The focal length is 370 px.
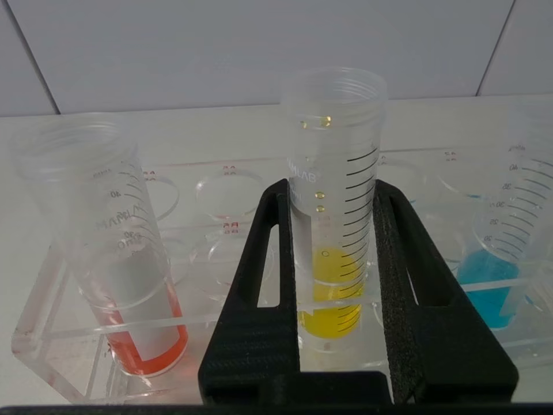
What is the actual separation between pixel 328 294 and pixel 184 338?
0.259 ft

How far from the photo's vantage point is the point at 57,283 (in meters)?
0.229

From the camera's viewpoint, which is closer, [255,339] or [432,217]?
[255,339]

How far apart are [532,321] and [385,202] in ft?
0.524

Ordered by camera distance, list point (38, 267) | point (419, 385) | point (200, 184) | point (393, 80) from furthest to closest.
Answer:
point (393, 80) > point (200, 184) > point (38, 267) > point (419, 385)

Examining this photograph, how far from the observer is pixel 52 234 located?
0.256 m

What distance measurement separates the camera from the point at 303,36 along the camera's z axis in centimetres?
31.4

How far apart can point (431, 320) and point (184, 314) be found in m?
0.165

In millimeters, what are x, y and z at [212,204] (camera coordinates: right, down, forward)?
(-46, -2, 275)

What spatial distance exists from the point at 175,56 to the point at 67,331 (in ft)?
0.743

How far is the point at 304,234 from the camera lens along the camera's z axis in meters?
0.126

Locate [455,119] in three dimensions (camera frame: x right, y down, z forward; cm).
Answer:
(17.8, -8.7, 35.4)

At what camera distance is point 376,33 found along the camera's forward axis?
0.317 metres

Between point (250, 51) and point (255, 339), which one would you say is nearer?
point (255, 339)

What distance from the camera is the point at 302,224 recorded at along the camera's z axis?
12.4 centimetres

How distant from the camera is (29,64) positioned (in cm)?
31.6

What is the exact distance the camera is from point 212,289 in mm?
221
